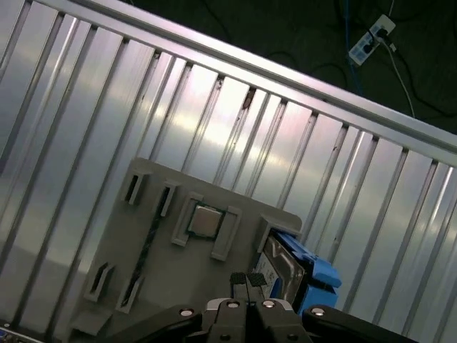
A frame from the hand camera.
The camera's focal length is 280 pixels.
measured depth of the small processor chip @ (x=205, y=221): 31cm
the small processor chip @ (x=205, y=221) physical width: 3cm
